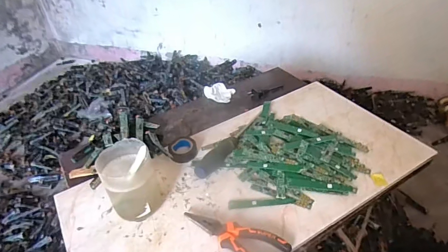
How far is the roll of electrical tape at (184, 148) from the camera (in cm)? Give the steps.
Endpoints: (168, 150), (197, 150)
Actual size: about 5.5 cm
Size in the image = 197 - 168 = 29 px
Focal length: about 330 px
Depth = focal length * actual size / size in the image = 330 * 5.5 / 29 = 62.6 cm
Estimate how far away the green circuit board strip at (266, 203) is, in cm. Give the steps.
Endpoints: (228, 205), (296, 200)
Actual size: about 10.6 cm
Size in the image = sqrt((296 - 228)^2 + (205 - 200)^2) = 68 px
Depth = focal length * actual size / size in the image = 330 * 10.6 / 68 = 51.4 cm
